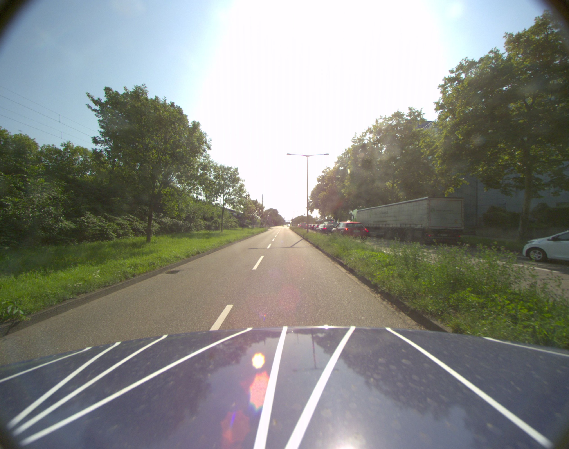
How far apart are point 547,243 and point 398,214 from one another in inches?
397

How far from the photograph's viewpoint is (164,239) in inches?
604

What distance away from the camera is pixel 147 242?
12.3m

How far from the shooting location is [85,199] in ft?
49.6

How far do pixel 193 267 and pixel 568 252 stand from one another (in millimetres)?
14089

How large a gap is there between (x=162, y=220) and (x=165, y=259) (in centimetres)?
1356

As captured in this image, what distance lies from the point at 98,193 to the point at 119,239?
667cm

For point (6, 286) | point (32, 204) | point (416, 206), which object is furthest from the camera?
point (416, 206)

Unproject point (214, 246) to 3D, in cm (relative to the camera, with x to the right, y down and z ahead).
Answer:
(-451, 122, 1259)

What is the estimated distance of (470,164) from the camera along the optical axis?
460 inches

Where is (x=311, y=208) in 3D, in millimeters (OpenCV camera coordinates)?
(9559, -6680, 74941)

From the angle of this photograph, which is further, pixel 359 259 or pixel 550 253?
pixel 550 253

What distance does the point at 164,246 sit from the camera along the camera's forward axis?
41.0ft

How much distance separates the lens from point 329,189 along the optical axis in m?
42.8

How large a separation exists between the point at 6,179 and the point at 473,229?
41.9 m

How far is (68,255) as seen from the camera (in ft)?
26.0

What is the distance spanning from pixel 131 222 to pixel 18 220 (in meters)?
7.35

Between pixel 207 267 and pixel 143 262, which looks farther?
pixel 207 267

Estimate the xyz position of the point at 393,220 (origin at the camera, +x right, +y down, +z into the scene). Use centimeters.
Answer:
(1001, -61, 1848)

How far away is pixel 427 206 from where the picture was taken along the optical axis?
1423cm

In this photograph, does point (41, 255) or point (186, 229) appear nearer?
point (41, 255)

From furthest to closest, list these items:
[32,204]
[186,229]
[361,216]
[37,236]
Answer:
[361,216]
[186,229]
[32,204]
[37,236]

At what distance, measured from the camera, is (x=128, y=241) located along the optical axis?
13.4 meters
